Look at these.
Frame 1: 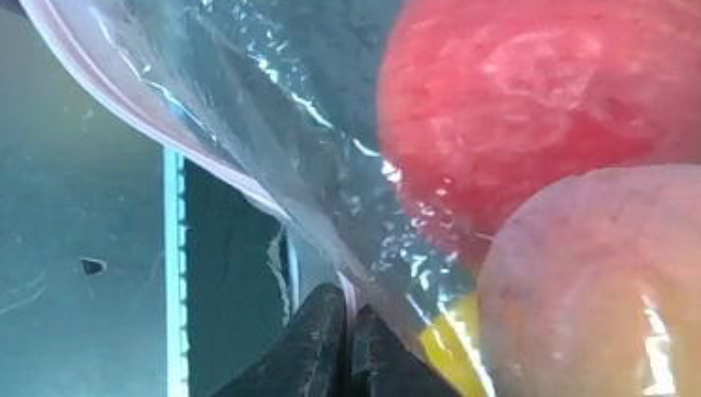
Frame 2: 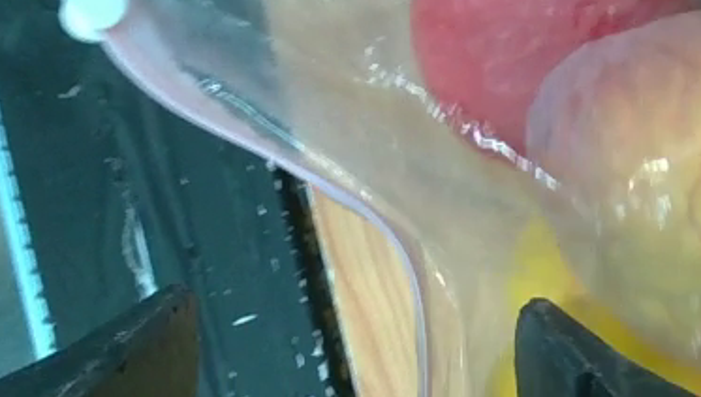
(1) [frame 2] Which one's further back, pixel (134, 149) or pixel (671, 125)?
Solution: Pixel (134, 149).
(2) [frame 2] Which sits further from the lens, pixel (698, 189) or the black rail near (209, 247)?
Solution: The black rail near (209, 247).
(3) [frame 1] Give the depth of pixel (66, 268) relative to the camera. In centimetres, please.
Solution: Roughly 37.3 cm.
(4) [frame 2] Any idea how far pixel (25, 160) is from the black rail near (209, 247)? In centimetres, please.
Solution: Roughly 9.4 cm.
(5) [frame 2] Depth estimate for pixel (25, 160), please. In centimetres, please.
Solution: Roughly 34.1 cm.
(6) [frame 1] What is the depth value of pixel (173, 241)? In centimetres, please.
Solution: Roughly 34.3 cm.
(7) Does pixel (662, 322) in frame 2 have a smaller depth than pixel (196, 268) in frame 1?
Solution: Yes.
